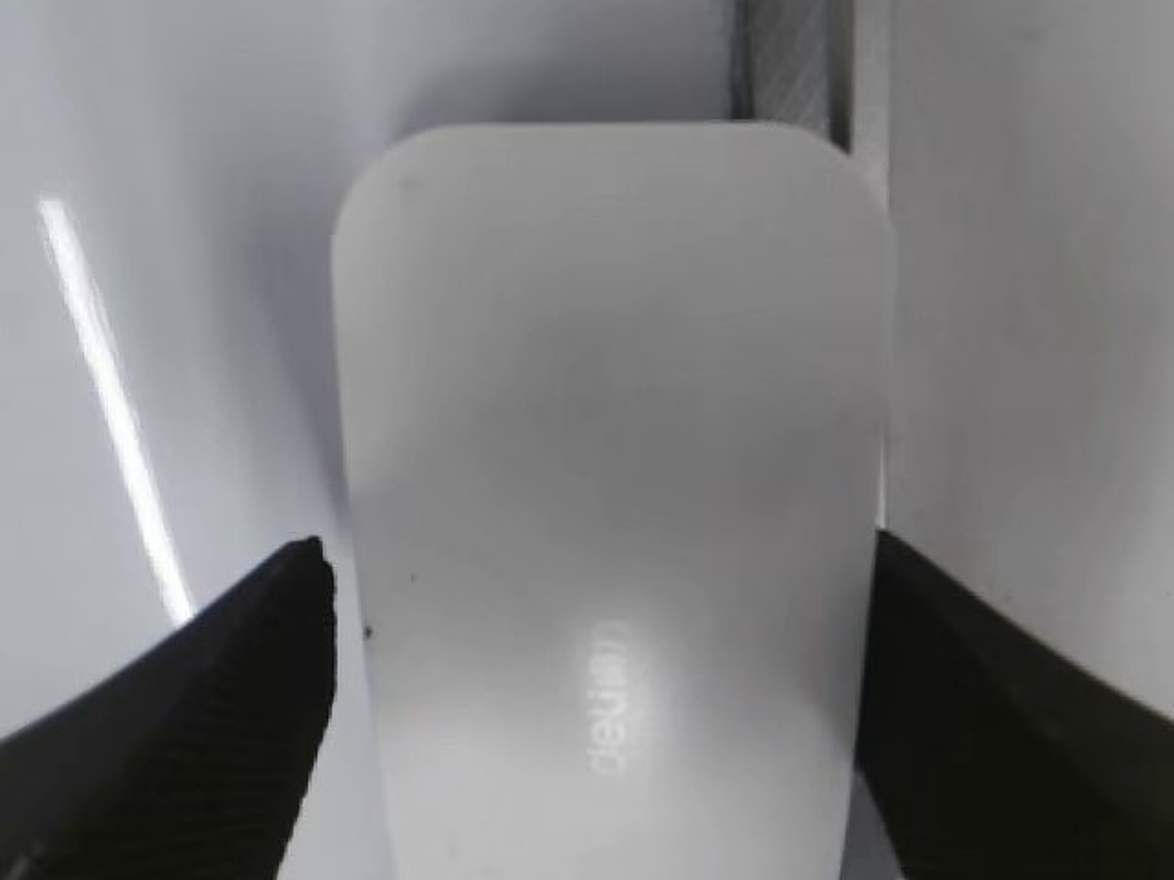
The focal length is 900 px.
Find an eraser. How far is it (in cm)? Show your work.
Position in the image: (606, 367)
Edges: (349, 501), (877, 501)
Apparent size = 877 - 349 = 528 px
Real size ≈ 6.3 cm
Depth = focal length · real size / apparent size = 900 · 6.3 / 528 = 10.7 cm
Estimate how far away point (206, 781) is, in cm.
8.2
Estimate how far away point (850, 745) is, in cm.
11.4
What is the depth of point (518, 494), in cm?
10.7
